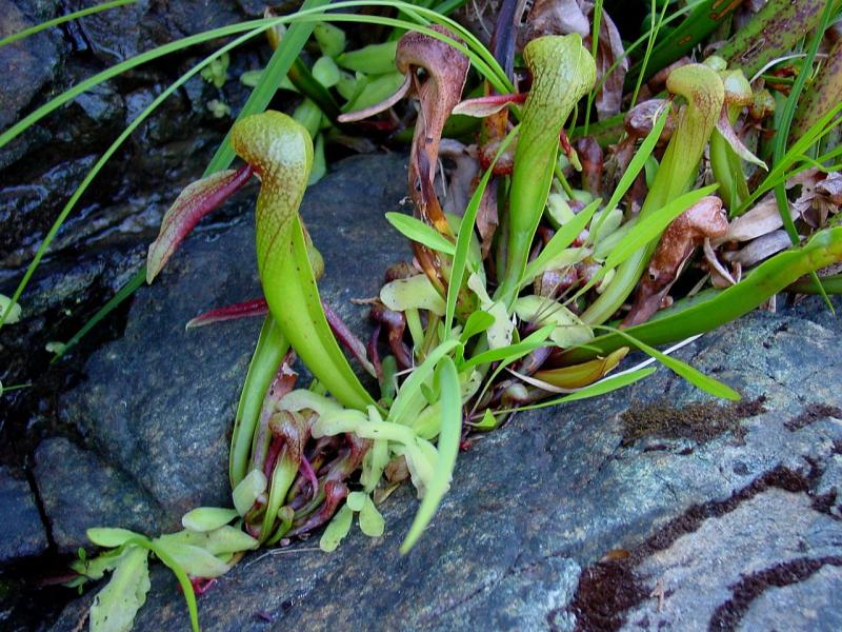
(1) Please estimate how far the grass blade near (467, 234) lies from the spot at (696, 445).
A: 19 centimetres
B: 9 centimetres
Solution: A: 19 centimetres
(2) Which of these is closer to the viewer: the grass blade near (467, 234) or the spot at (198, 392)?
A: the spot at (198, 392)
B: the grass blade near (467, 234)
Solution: B: the grass blade near (467, 234)
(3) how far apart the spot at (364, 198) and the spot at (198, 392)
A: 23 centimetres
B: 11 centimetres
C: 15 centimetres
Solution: A: 23 centimetres
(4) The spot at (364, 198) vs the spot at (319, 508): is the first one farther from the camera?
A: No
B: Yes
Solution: B: Yes
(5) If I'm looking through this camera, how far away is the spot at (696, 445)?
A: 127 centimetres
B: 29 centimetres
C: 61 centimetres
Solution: C: 61 centimetres
